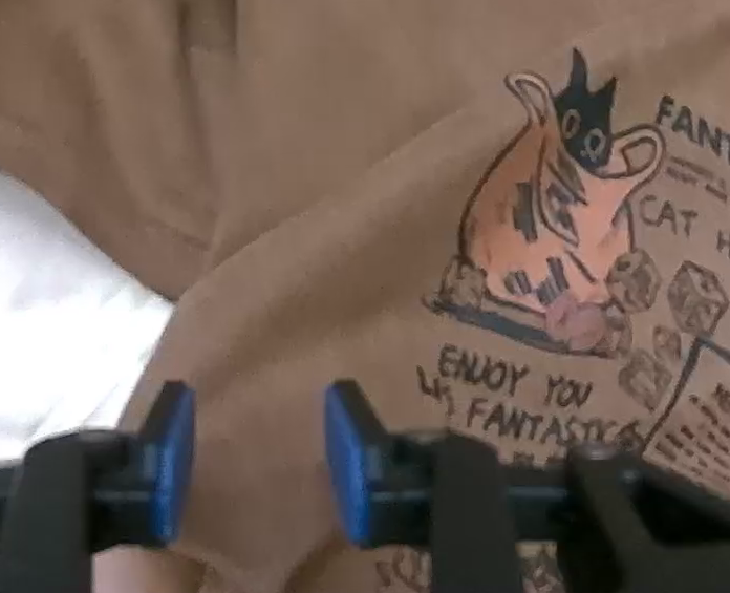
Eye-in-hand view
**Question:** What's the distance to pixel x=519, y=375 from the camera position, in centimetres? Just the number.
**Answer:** 27.7

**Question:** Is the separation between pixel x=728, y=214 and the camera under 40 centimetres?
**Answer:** Yes

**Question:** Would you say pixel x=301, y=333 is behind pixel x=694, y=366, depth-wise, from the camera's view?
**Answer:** No

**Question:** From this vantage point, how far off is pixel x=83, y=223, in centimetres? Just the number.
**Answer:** 21.8

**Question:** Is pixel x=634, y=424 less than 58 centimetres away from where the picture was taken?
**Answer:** Yes

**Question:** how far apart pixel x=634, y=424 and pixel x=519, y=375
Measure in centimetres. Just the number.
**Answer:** 5.9

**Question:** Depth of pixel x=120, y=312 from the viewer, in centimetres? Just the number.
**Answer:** 23.1

